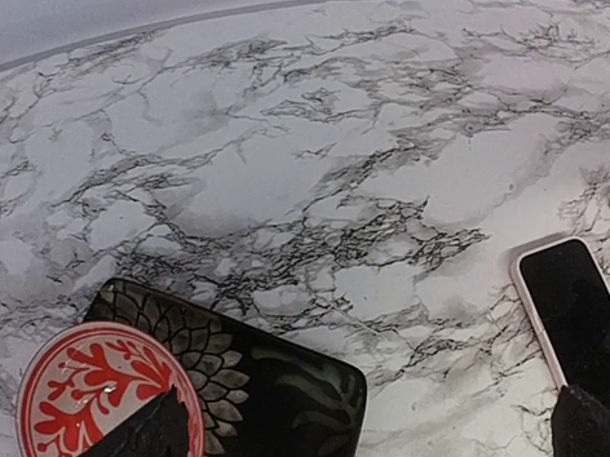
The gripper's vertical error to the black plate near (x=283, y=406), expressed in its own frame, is 0.135 m down.
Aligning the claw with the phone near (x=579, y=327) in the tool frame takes 0.159 m right and 0.123 m down.
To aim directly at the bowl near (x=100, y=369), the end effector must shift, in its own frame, down.
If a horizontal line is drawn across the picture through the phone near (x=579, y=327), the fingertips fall below it.
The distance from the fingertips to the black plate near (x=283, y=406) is 0.179 m.
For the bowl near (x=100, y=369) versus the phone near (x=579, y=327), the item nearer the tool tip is the bowl.
